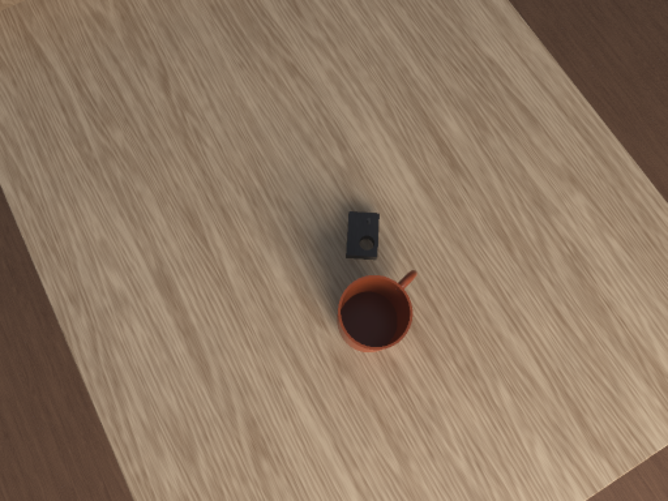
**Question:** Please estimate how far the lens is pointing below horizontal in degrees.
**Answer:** 76

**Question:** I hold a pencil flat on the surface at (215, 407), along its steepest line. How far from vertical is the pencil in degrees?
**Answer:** 90

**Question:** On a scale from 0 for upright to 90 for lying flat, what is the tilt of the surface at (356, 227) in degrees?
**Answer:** 90

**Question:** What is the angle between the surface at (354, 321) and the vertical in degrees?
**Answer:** 90

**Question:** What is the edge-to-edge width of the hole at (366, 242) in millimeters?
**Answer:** 21

